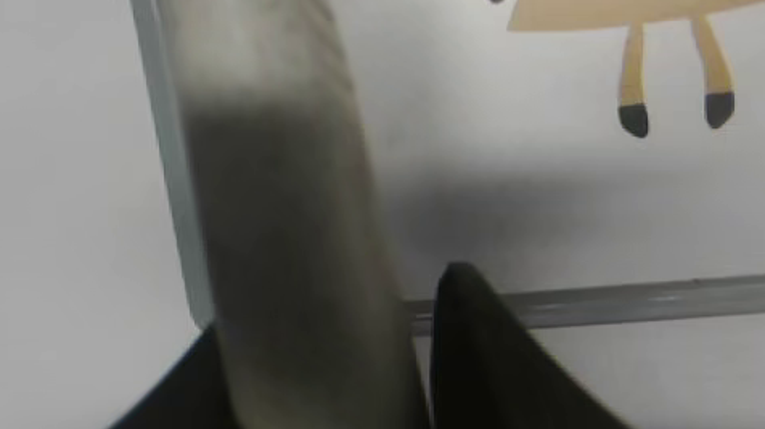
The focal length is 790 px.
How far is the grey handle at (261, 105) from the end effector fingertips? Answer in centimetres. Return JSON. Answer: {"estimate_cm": 5.7}
